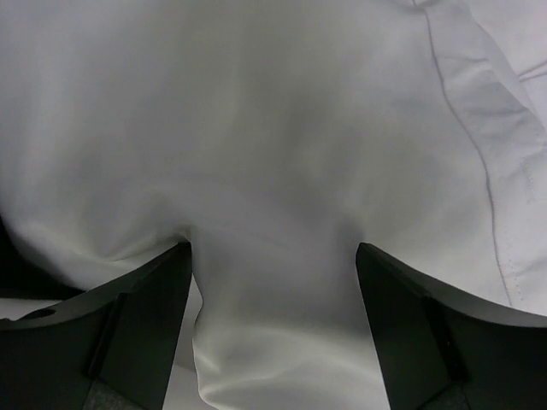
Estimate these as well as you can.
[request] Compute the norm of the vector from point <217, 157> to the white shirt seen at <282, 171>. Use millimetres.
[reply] 23 mm
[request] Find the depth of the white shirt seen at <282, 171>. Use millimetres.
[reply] 117 mm
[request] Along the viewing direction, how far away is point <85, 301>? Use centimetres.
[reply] 8.5 cm
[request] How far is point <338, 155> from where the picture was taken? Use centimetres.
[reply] 11.7 cm
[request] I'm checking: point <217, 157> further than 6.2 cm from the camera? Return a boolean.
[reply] true
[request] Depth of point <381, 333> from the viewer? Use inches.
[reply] 4.6 in
